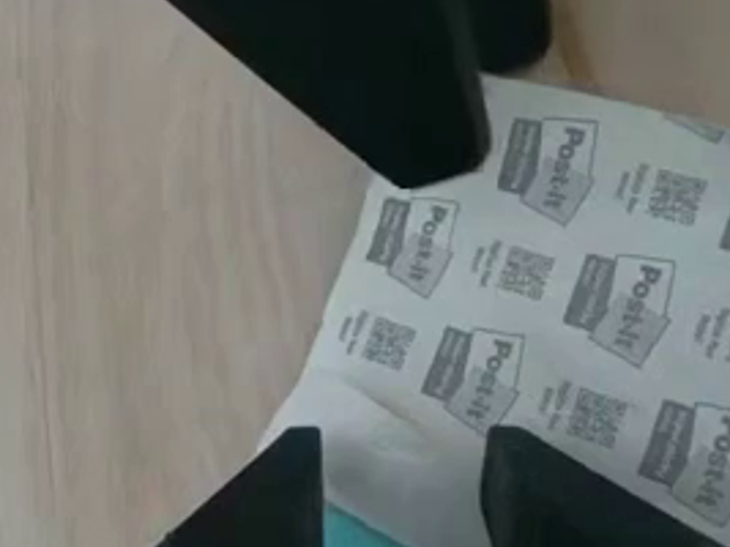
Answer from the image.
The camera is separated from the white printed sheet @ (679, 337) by 4.3 inches.
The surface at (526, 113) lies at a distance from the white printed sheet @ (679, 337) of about 1.5 inches.
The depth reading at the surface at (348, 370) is 4.8 inches.
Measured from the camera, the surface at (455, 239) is 4.8 inches away.
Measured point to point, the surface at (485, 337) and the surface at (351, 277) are 0.8 inches apart.
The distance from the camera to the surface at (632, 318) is 4.4 inches.
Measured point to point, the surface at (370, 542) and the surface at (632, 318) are 1.7 inches apart.
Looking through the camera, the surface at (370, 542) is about 4.5 inches away.
